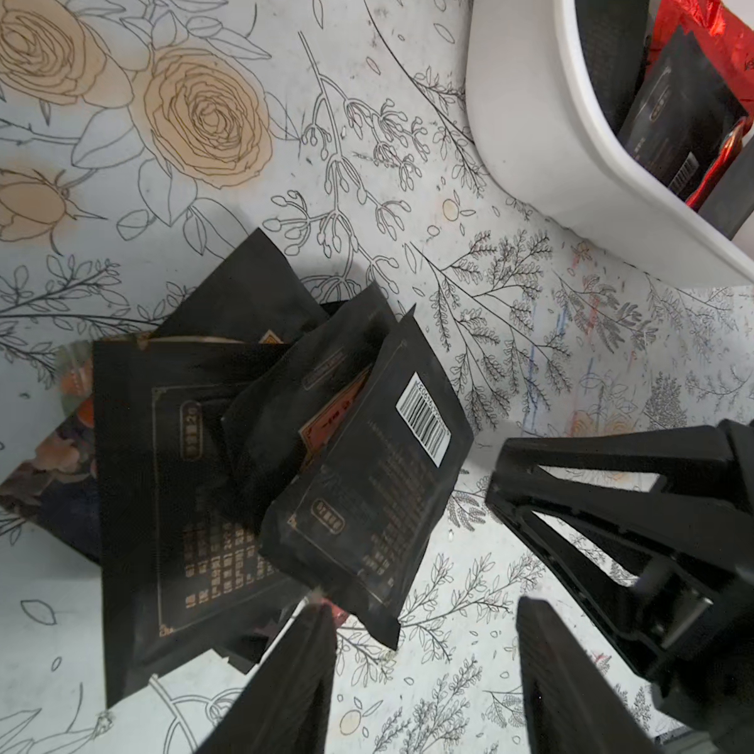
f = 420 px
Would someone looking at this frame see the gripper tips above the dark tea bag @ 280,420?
no
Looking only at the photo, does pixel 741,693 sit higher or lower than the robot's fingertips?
lower
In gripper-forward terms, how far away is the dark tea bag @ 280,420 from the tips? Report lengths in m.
0.038 m
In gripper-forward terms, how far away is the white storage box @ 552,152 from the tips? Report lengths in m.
0.119 m
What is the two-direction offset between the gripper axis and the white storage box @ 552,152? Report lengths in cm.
right: 5.1 cm, up: 8.7 cm
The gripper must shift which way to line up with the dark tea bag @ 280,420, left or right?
left
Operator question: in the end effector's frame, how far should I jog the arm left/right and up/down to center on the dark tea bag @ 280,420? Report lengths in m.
left: 0.038 m, up: 0.026 m
